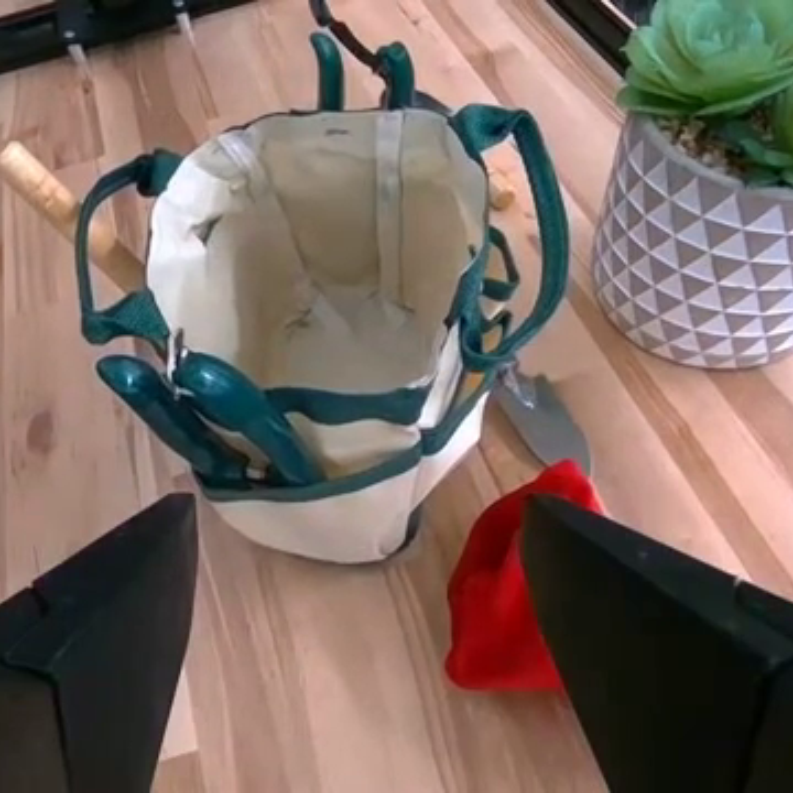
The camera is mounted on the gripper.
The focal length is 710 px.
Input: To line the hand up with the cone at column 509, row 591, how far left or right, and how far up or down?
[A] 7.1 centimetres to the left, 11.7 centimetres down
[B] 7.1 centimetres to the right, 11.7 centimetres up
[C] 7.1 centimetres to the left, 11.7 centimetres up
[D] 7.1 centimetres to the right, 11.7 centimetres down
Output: [D] 7.1 centimetres to the right, 11.7 centimetres down
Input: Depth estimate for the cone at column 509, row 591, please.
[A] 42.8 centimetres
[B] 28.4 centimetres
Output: [B] 28.4 centimetres
